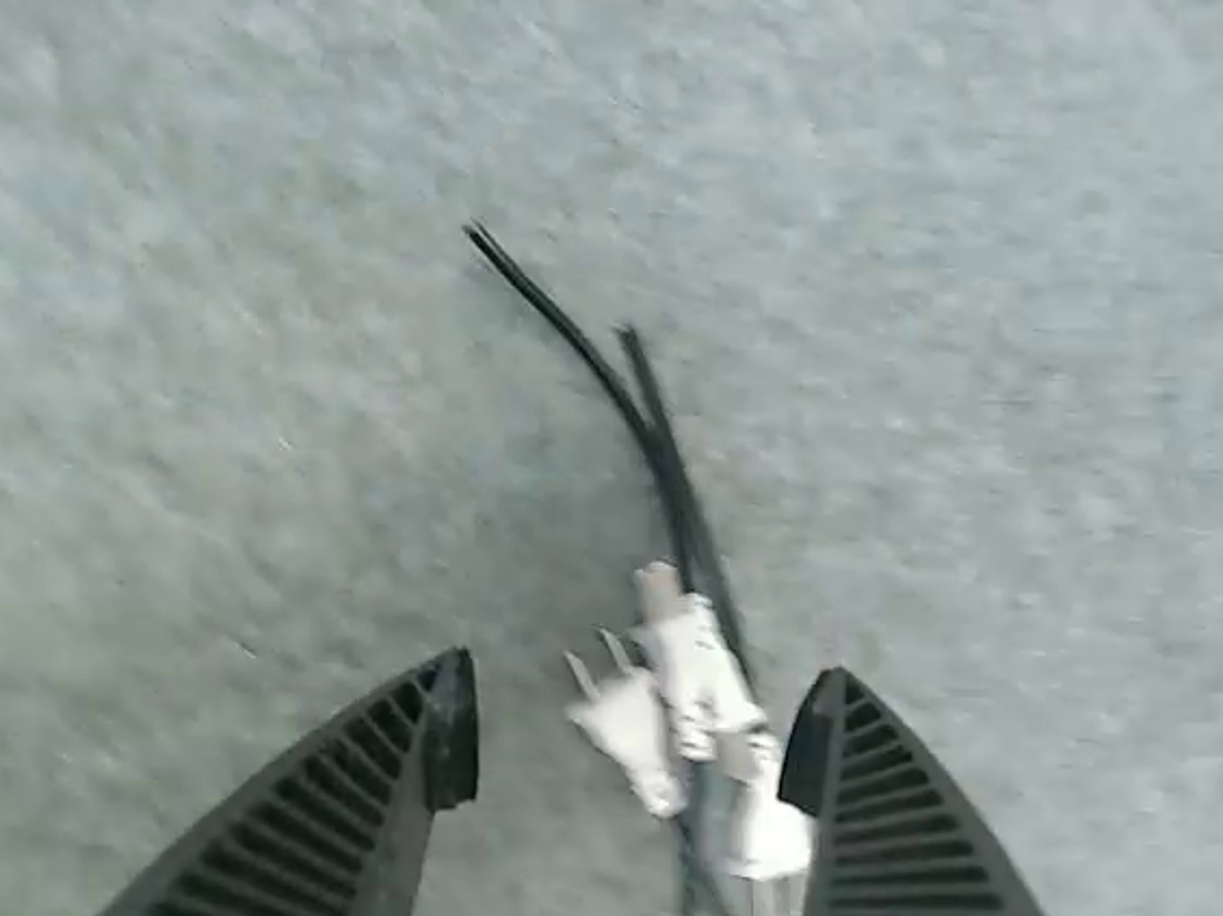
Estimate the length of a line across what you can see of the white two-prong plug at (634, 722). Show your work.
True size: about 2.1 cm
Opposite edges: (602, 750), (659, 702)
Apparent size = sqrt((659 - 602)^2 + (750 - 702)^2) = 75 px
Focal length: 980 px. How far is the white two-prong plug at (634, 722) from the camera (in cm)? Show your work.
Distance = focal length * true size / apparent size = 980 * 2.1 / 75 = 27.4 cm
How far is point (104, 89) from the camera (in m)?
0.240
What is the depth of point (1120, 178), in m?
0.376
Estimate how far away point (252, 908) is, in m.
0.087
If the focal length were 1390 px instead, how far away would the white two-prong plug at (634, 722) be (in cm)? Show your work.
Distance = focal length * true size / apparent size = 1390 * 2.1 / 75 = 38.9 cm
